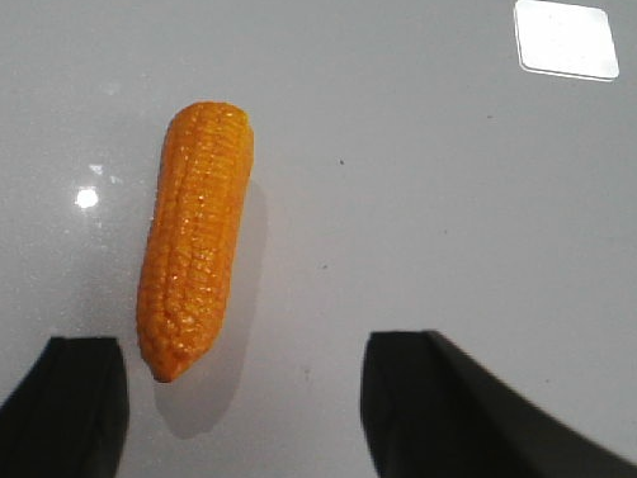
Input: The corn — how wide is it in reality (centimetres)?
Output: roughly 3.8 cm
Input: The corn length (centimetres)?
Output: roughly 13.0 cm
